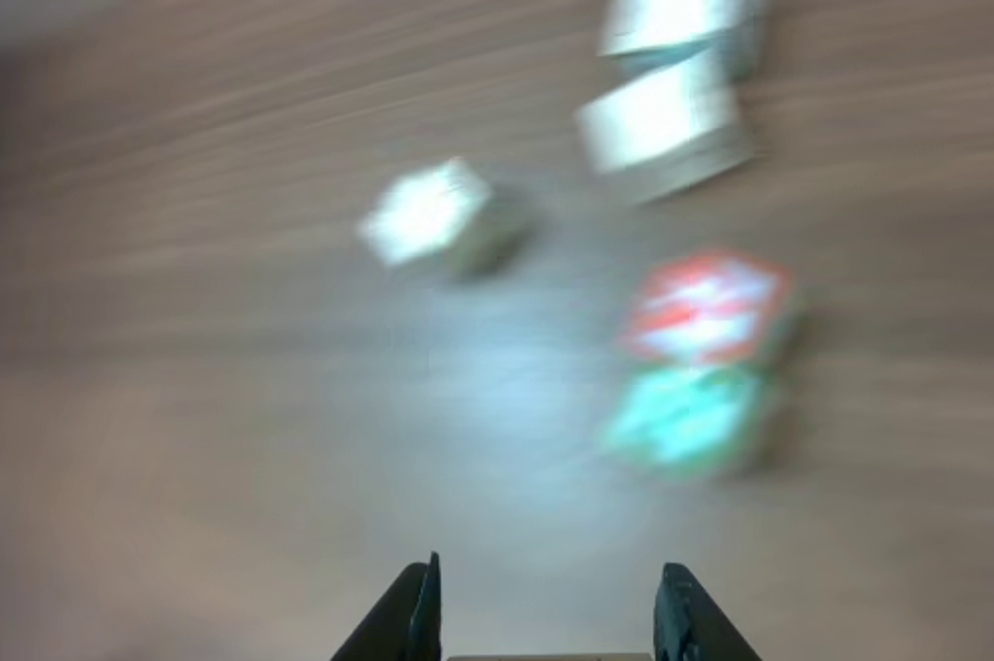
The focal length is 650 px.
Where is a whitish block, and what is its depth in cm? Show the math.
Position in the image: (666, 137)
Edge pixels: (641, 76), (685, 186)
Apparent size = sqrt((685 - 641)^2 + (186 - 76)^2) = 118 px
Physical size ≈ 4.0 cm
Depth = focal length * physical size / apparent size = 650 * 4.0 / 118 = 22.0 cm
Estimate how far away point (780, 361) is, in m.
0.214
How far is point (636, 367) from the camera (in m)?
0.236
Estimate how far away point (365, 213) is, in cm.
31.3
